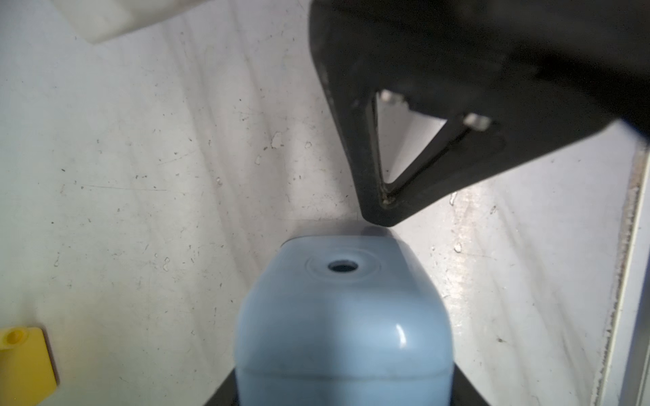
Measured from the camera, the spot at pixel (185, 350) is 145 millimeters away.
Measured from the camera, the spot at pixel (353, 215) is 126 millimeters away.
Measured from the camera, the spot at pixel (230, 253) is 136 millimeters away.
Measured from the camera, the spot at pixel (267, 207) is 131 millimeters away.
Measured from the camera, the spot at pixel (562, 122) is 51 millimeters away.
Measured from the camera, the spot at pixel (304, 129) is 124 millimeters away.
